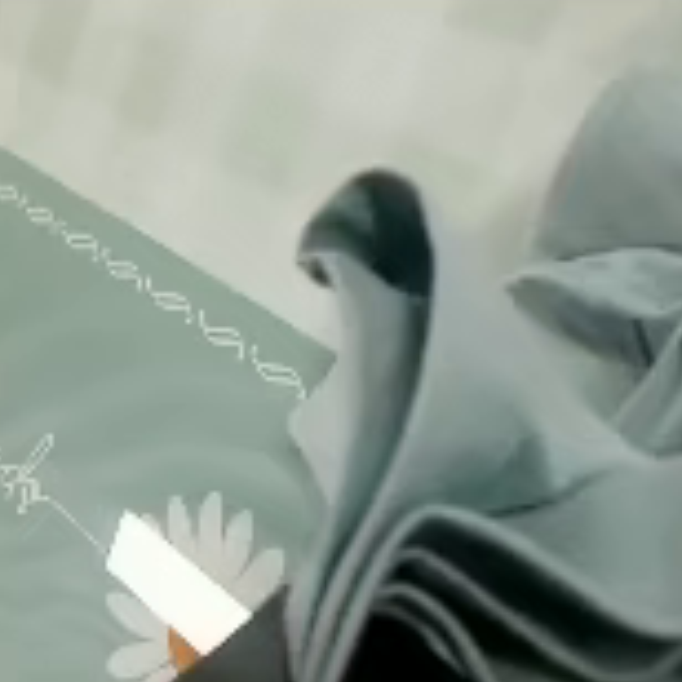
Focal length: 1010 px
> Distance of the spot at pixel (19, 316) from the lens?
21.0 inches.
> How far is it from the spot at pixel (19, 285) over to the spot at pixel (201, 595)?
8.2 inches.
> Quick one: depth of the spot at pixel (19, 285)?
21.1 inches.
> closest to cam between the spot at pixel (108, 19) and the spot at pixel (201, 595)?
The spot at pixel (201, 595).
> For the spot at pixel (272, 46) and the spot at pixel (635, 33), whose distance to the camera is larger?
The spot at pixel (272, 46).
